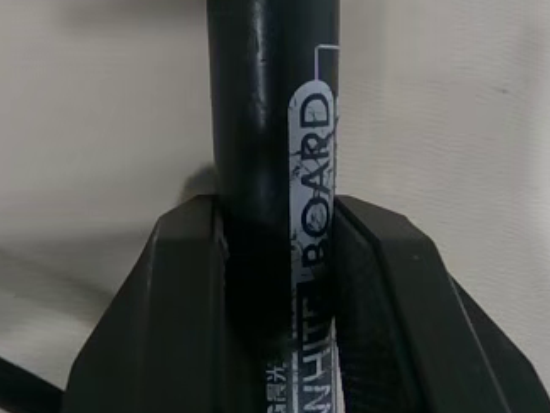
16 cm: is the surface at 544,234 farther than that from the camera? Nope.
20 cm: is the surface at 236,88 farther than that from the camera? Nope.
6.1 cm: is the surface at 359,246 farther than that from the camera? Yep.
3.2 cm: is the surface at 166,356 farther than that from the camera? Yep.
